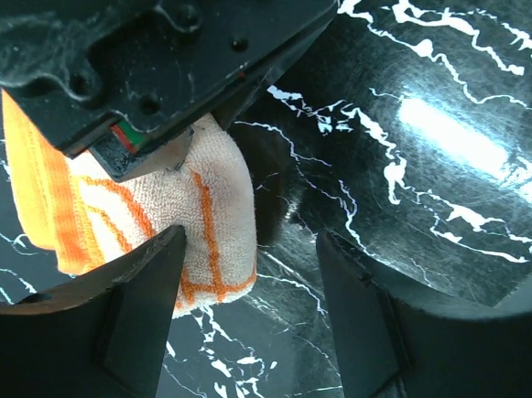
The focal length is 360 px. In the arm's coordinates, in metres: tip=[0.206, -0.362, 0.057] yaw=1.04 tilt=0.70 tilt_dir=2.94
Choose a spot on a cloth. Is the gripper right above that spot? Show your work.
Cloth: pixel (86, 207)
Where the gripper would land: (256, 231)
Offset right in the image ≈ -0.070 m
Offset up in the image ≈ 0.011 m
Image right, in the arm's axes = (cos(yaw), sin(yaw)) = (cos(1.04), sin(1.04)) = (0.506, 0.862)
Image up, in the arm's axes = (-sin(yaw), cos(yaw)) = (-0.862, 0.506)
Move = offset right × image right + offset up × image up = -0.070 × (0.506, 0.862) + 0.011 × (-0.862, 0.506) = (-0.045, -0.055) m
Goal = tip + move = (0.206, -0.362) + (-0.045, -0.055) = (0.161, -0.417) m
Length of the move = √((-0.045)² + (-0.055)²) = 0.071 m
Lined up (within 0.02 m)? 0.071 ≥ 0.02, so no
